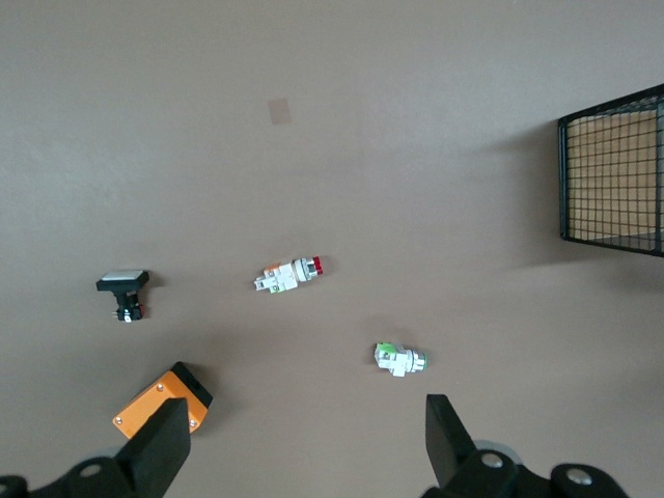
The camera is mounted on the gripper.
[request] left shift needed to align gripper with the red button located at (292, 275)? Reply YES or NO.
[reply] YES.
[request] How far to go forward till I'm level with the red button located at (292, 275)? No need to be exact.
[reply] ~13 inches.
